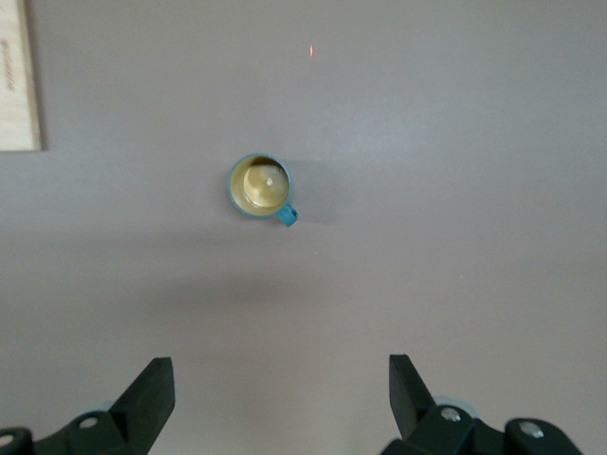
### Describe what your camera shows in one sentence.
A blue mug with a yellowish inside stands on a plain grey surface, with two black gripper fingers at the bottom of the view and the corner of a pale wooden-looking board at the top left.

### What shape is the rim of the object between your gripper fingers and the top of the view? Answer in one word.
Round

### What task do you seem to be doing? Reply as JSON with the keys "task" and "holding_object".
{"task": "possibly approaching a mug to pick it up", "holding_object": false}

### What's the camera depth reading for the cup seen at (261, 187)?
Close to 56.7 cm.

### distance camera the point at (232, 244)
I'd estimate 58.3 cm.

